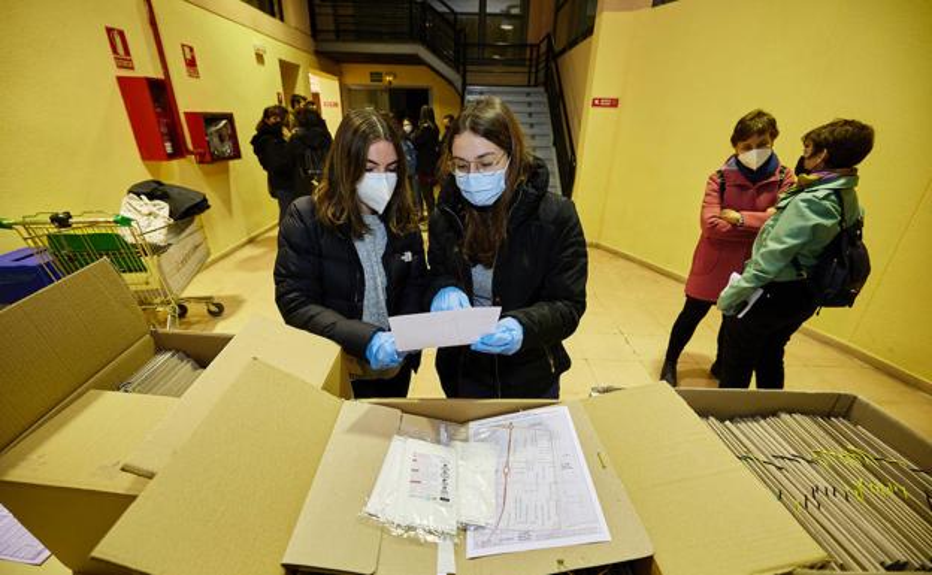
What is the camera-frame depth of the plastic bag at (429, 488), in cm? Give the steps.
Edges: (362, 509), (496, 509)
Physical span across the line of sight ~ 26.1 cm
Span in pixels = 496 - 362 = 134 px
Focal length ~ 380 px
Depth = focal length * physical span / span in pixels = 380 * 26.1 / 134 = 74.0 cm
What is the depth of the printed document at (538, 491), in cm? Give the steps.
Edges: (538, 407), (538, 549)
Physical span across the line of sight ~ 28.0 cm
Span in pixels = 549 - 407 = 142 px
Depth = focal length * physical span / span in pixels = 380 * 28.0 / 142 = 74.9 cm
